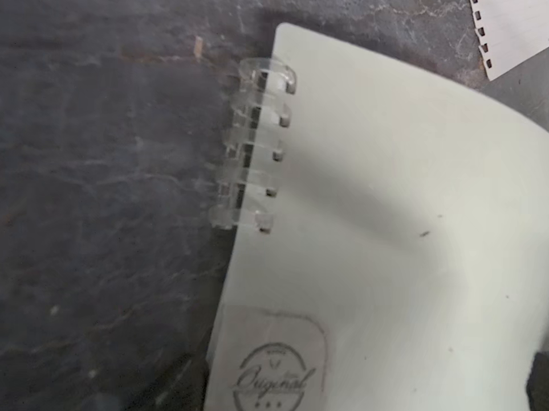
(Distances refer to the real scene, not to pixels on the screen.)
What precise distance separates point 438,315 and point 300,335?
57 millimetres

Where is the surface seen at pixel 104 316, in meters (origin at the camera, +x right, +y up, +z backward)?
(-0.035, -0.022, -0.097)

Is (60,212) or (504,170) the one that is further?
(504,170)

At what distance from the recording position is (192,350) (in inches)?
4.28

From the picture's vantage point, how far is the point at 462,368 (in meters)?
0.14

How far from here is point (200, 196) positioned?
109 mm

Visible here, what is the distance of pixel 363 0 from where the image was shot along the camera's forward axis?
0.479 ft

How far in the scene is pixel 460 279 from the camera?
0.14 meters

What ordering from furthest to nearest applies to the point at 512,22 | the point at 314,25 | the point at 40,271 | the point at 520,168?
the point at 512,22 → the point at 520,168 → the point at 314,25 → the point at 40,271

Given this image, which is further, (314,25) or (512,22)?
(512,22)

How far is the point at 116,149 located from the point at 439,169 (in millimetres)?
108

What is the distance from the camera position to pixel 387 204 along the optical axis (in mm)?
132

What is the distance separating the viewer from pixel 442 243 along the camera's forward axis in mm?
140

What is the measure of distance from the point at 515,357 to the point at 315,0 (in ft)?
0.51

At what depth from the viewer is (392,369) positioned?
133mm

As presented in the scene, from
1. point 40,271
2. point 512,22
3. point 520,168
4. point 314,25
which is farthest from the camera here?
point 512,22

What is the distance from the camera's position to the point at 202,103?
4.28 inches

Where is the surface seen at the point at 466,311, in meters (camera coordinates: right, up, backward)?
(0.077, -0.040, -0.144)

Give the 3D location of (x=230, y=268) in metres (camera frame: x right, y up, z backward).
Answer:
(-0.011, -0.016, -0.113)

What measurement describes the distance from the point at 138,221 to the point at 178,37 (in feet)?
0.15

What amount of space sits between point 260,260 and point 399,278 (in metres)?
0.05

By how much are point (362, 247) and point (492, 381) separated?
0.266 ft

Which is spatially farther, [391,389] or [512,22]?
[512,22]
